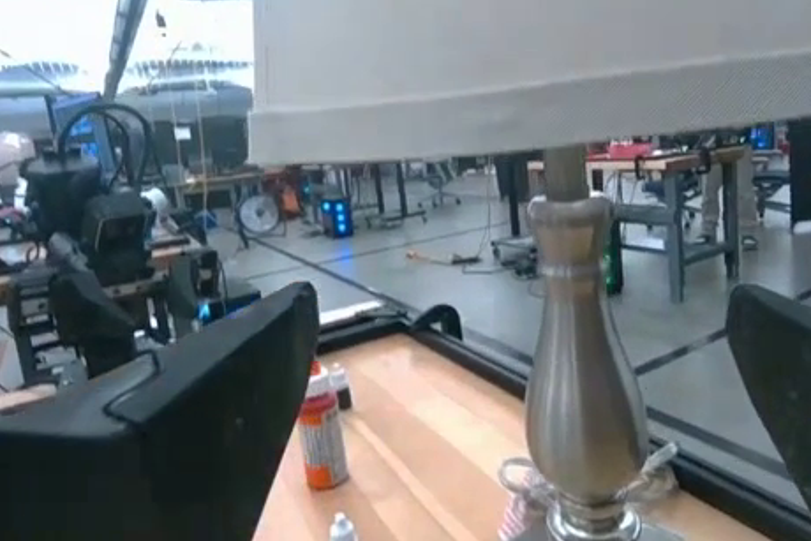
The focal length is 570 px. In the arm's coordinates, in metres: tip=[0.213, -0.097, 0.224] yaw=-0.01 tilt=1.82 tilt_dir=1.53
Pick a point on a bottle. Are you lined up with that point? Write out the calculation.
Bottle: pixel (318, 420)
Where the gripper would land if it went straight down: below the picture
Offset right in the picture ≈ -0.146 m
Offset up in the picture ≈ 0.343 m
Picture right, in the arm's axes = (cos(yaw), sin(yaw)) = (cos(-0.01), sin(-0.01)) = (1.000, -0.010)
Picture up, in the arm's axes = (-sin(yaw), cos(yaw)) = (0.010, 1.000)
Move = offset right × picture right + offset up × picture up = -0.146 × (1.000, -0.010) + 0.343 × (0.010, 1.000) = (-0.143, 0.344) m
Target = tip + move = (0.213, -0.097) + (-0.143, 0.344) = (0.070, 0.247) m
Length of the move = √((-0.143)² + 0.344²) = 0.373 m
Lined up (within 0.02 m)? 0.373 ≥ 0.02, so no
